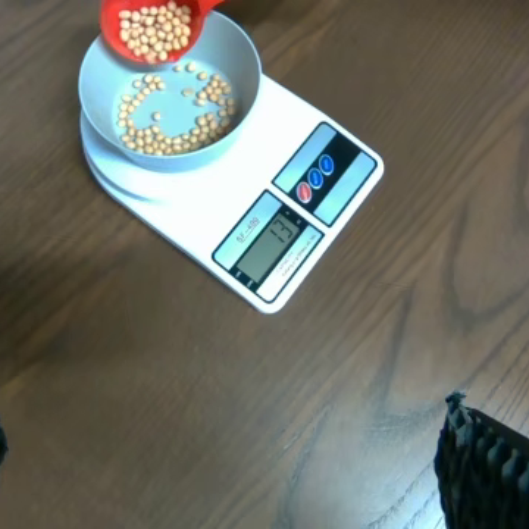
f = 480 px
What translation, sideways and vertical only, points the jaws at the scoop @ x=153, y=27? Roughly is fine. Answer in a sentence.

For a straight-on approach to the scoop @ x=153, y=27, shift the end effector 45 mm left and 75 mm up.

How far away is the scale @ x=272, y=221 from the hand's fingertips? Roughly is fine. Tell me briefly.

Straight-line range from the fingertips to the scale @ x=272, y=221: 263 mm.

How far does the arm still need to advance before the fingertips are even with the scoop @ x=153, y=27? Roughly is fine. Answer in a sentence.

The remaining forward travel before the fingers are even with the scoop @ x=153, y=27 is 282 mm.

